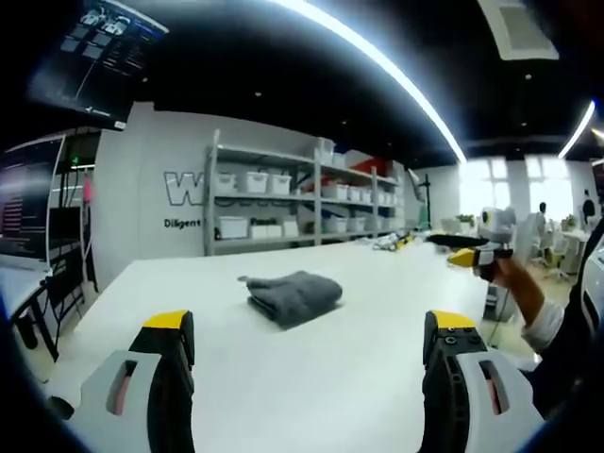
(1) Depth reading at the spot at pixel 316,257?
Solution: ~1.15m
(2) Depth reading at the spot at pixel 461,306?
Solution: ~0.36m
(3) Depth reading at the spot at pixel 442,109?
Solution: ~2.65m
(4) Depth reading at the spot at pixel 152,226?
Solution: ~2.33m
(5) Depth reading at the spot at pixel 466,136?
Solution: ~3.37m
